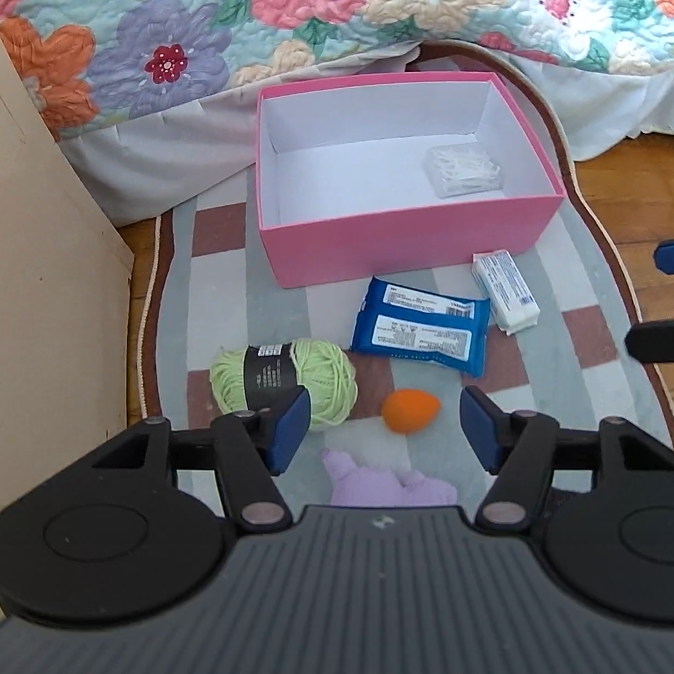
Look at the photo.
1. With zero at the image's left edge, would a horizontal ruler reading at the small white packet seen at (506, 292) exceed one at the green yarn ball?
yes
2. Passing an item from the spot of the small white packet seen at (506, 292) to the spot of the green yarn ball, which image direction does it move: left or right?
left
3. If the image is read out row by row starting from the top, is the orange egg-shaped sponge reached after the small white packet seen at (506, 292)?
yes
